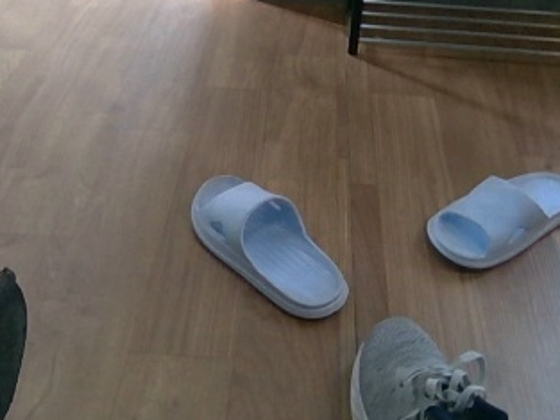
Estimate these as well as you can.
### Let me know whether the slipper at pixel column 251, row 226 exceeds 200 millimetres in width. (Y/N)
N.

### Depth reading at the slipper at pixel column 251, row 226? A rough figure will do. Don't use digits.
Seven hundred eighty-four millimetres.

